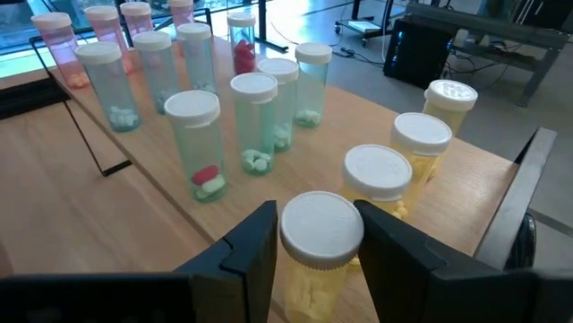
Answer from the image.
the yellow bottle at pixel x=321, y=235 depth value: 8.6 centimetres
